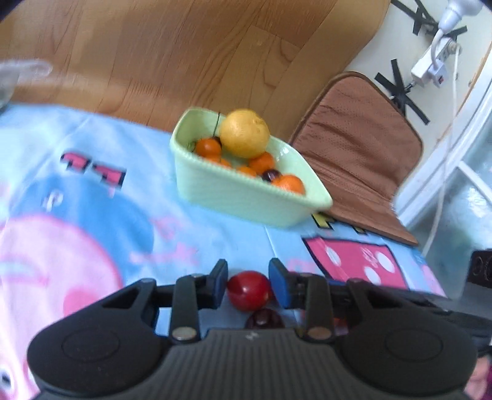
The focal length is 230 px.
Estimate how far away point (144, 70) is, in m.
0.276
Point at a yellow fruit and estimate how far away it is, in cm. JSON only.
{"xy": [245, 134], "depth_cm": 27.2}
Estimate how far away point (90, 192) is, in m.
0.162
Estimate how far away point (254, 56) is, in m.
0.296
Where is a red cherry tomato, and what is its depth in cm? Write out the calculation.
Location: (248, 289)
Opposite edges: (248, 270), (248, 311)
Size in pixels = 311 − 270 = 41 px
Physical size ≈ 2.7 cm
Depth = focal length × physical size / size in pixels = 230 × 2.7 / 41 = 15.1 cm
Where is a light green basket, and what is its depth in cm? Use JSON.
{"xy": [217, 188], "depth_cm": 19.4}
